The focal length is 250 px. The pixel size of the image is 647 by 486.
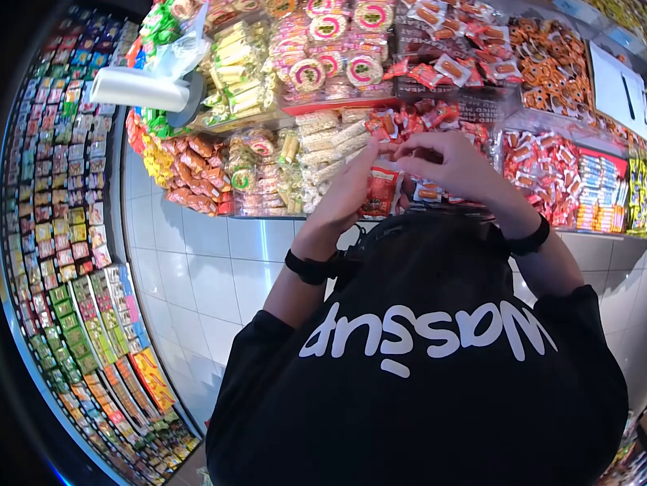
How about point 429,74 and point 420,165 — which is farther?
point 429,74

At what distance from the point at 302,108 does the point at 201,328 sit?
2.305 m

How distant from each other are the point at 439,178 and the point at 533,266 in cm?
17.9

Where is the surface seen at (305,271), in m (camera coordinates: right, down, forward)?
(-0.025, 0.038, 0.338)

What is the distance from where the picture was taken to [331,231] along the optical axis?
0.322 meters

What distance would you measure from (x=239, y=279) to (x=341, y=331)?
6.146 ft

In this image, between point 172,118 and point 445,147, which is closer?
point 445,147

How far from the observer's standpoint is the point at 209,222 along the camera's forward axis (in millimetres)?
1909

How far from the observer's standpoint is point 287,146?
70.6 cm

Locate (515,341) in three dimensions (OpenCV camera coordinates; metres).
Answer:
(0.166, 0.089, 0.159)

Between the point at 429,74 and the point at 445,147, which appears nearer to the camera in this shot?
the point at 445,147

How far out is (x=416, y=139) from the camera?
0.279 meters

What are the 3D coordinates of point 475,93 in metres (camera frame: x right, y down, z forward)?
(0.325, -0.338, 0.402)

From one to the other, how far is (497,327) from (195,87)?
0.806 m

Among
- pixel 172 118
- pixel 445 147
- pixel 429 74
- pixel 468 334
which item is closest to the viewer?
pixel 468 334

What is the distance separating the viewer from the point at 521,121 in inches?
19.06

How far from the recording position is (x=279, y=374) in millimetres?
229

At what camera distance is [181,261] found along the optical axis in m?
2.178

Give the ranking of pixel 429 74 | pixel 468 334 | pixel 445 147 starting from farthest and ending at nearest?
pixel 429 74
pixel 445 147
pixel 468 334

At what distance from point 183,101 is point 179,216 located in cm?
172.0

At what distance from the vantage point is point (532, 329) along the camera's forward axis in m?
0.167

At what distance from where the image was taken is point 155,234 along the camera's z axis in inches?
85.52

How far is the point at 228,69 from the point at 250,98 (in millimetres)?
104
